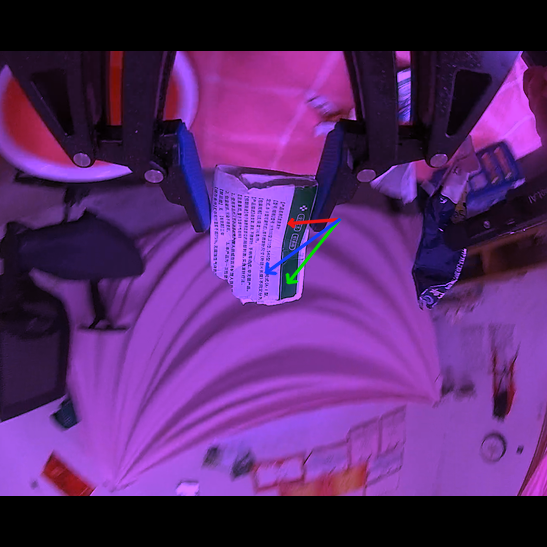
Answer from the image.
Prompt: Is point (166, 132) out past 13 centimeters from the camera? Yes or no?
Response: No

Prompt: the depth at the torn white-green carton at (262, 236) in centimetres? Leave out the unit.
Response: 11.8

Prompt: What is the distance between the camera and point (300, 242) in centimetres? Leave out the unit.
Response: 12.1

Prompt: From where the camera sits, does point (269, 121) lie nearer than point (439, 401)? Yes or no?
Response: Yes

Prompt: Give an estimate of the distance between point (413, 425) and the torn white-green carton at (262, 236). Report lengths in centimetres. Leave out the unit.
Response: 169.2

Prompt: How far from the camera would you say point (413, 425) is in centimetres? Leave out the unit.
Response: 119.2

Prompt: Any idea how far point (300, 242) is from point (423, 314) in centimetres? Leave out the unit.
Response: 131.8

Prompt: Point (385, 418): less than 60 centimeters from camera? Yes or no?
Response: No

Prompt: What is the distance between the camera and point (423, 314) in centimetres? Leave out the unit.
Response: 115.6

